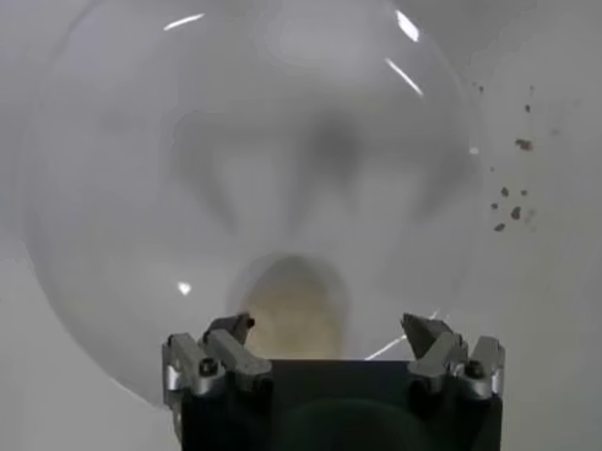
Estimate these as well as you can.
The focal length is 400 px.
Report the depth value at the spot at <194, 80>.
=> about 27.7 centimeters
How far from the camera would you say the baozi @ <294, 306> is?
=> about 29.5 centimeters
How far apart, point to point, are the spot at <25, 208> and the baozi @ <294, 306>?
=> about 19.5 centimeters
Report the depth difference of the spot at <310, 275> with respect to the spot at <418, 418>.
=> about 16.4 centimeters
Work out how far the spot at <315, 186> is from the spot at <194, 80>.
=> about 11.2 centimeters
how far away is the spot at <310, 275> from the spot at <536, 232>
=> about 18.7 centimeters
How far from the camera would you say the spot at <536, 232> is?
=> about 32.0 centimeters
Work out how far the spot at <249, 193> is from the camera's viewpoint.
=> about 28.9 centimeters
